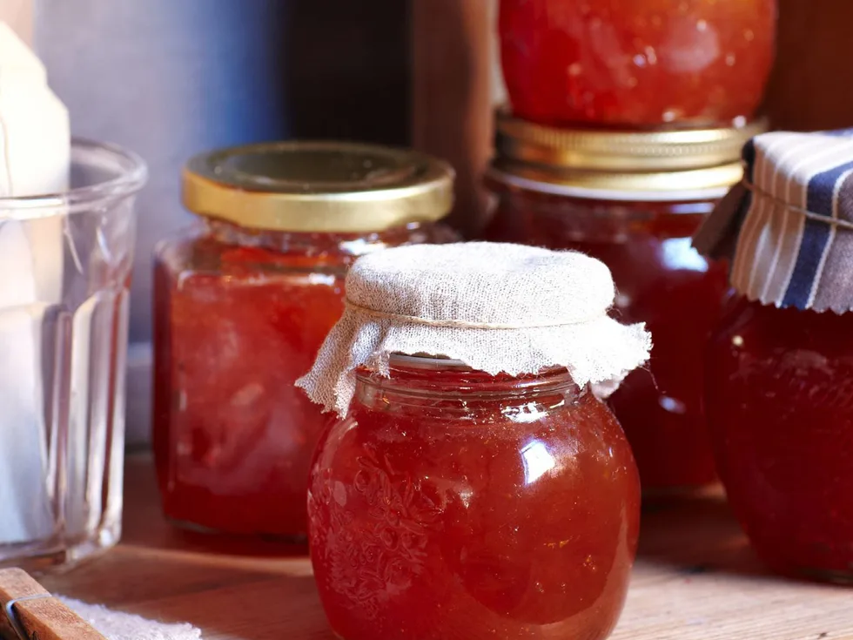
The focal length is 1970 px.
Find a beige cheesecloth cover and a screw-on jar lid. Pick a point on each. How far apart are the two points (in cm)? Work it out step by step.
Beige cheesecloth cover: pixel (476, 315), depth ≈ 40.1 cm
Screw-on jar lid: pixel (319, 185), depth ≈ 47.4 cm
Offset across the image ≈ 4.8 cm
Depth offset = 47.4 - 40.1 = 7.3 cm
Distance = sqrt(offset across the image^2 + depth offset^2) = sqrt(4.8^2 + 7.3^2) = 8.7 cm
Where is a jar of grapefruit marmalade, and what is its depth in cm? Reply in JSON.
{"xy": [268, 317], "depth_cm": 47.1}
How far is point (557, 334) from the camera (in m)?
0.405
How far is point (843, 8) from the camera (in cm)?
56.7
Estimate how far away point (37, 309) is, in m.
0.456
